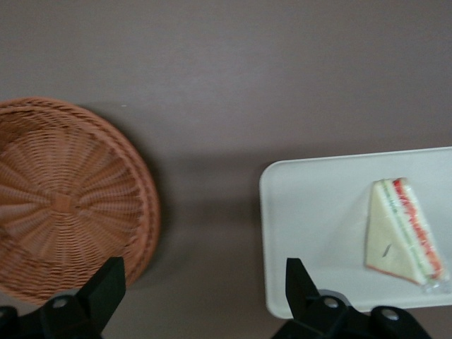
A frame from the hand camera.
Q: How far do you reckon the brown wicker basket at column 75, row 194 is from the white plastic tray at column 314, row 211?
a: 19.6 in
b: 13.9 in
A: b
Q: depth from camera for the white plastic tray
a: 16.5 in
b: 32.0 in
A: a
